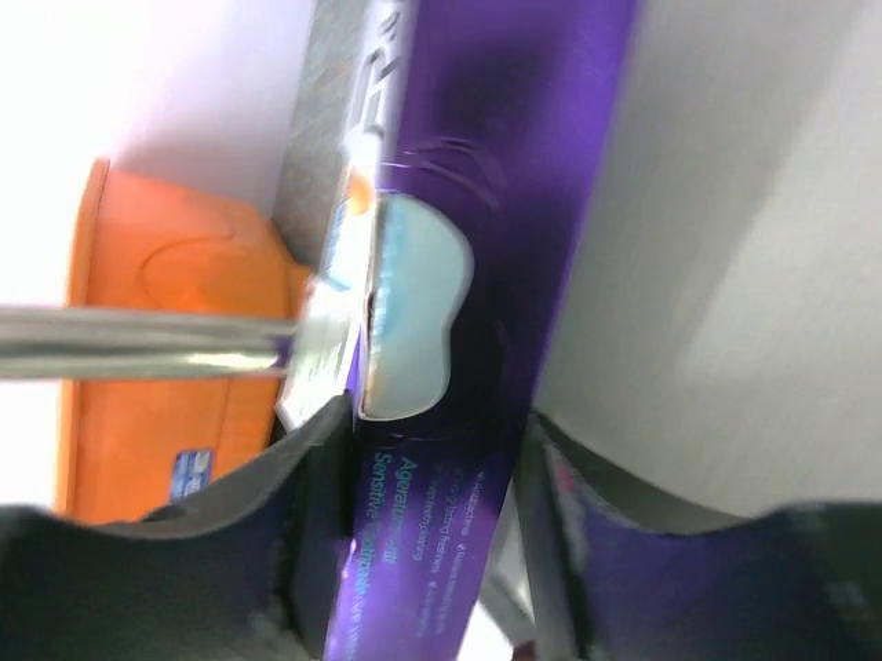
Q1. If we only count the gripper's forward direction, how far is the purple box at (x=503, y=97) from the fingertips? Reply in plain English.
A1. Approximately 1.2 cm.

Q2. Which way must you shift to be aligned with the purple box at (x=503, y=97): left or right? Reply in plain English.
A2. Should be right.

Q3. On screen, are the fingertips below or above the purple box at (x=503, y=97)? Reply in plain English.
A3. In the photo, the fingertips are below the purple box at (x=503, y=97).

